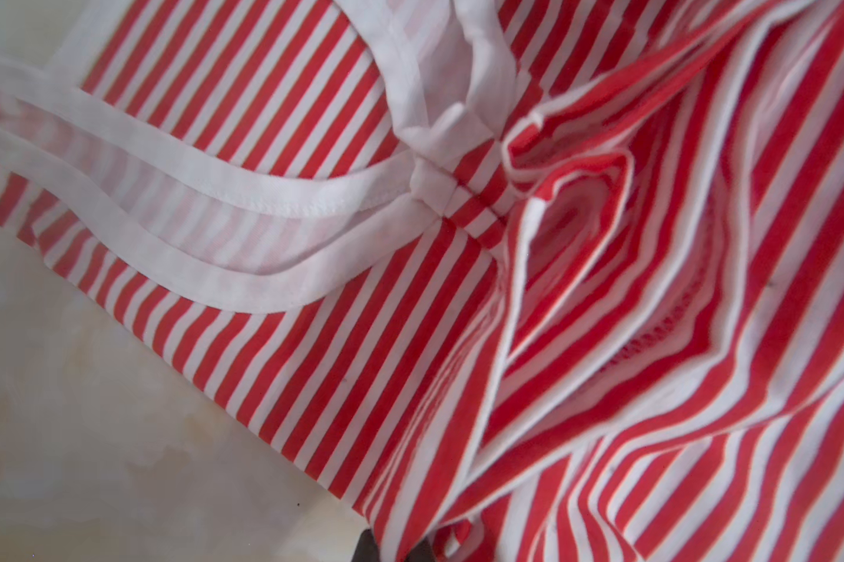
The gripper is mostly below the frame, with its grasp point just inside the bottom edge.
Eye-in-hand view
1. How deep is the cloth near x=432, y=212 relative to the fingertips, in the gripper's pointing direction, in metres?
0.073 m
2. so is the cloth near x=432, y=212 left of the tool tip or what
Nope
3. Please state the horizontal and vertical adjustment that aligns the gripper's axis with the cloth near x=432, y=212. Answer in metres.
Right 0.017 m and up 0.061 m
